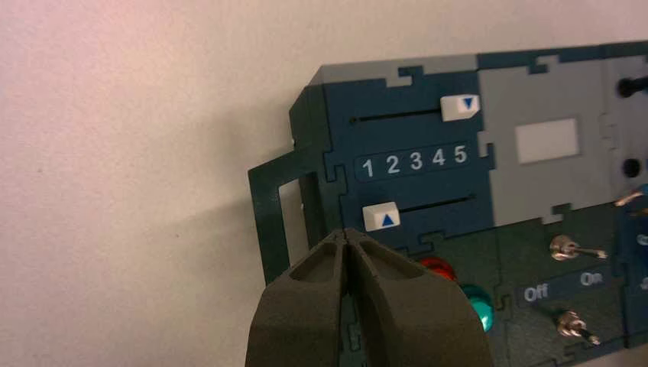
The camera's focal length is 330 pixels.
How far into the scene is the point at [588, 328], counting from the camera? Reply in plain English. Somewhere near 22.9 centimetres.
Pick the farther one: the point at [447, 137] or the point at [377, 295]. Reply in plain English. The point at [447, 137] is the farther one.
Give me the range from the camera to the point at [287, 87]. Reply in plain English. Its depth is about 26.1 centimetres.
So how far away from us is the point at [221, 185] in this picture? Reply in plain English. That's 25.2 centimetres.
